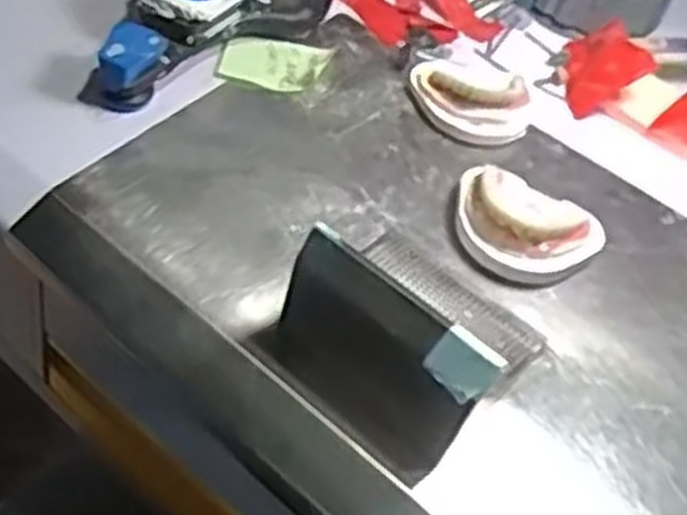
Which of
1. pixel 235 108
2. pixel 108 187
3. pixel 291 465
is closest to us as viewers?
pixel 291 465

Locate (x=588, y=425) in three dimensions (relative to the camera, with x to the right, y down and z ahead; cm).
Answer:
(11.3, 7.8, 48.4)

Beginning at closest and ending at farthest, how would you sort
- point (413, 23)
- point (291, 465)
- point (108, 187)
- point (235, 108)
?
point (291, 465)
point (108, 187)
point (235, 108)
point (413, 23)

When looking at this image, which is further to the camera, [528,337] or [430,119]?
[430,119]

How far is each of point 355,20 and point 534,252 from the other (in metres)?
0.23

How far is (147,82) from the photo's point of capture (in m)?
0.55

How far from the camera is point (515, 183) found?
0.56 m

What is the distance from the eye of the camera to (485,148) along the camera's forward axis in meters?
0.59

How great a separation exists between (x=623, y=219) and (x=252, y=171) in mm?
215

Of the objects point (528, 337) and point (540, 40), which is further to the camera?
point (540, 40)

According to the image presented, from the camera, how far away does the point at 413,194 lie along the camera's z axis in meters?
0.56

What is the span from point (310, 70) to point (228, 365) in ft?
0.74

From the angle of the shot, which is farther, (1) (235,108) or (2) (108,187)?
(1) (235,108)

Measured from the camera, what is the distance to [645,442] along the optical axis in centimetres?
48.6

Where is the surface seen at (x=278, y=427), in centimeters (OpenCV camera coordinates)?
(-3.2, 8.0, 46.4)

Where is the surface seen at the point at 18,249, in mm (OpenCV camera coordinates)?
(-176, -3, 502)

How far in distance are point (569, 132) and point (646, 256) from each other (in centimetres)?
10.1

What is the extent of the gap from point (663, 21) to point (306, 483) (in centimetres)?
44.9

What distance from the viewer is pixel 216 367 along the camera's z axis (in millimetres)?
469

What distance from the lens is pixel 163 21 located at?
564 mm

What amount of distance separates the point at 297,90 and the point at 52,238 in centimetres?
18.9

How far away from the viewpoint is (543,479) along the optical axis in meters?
0.47

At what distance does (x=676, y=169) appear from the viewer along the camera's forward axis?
620mm
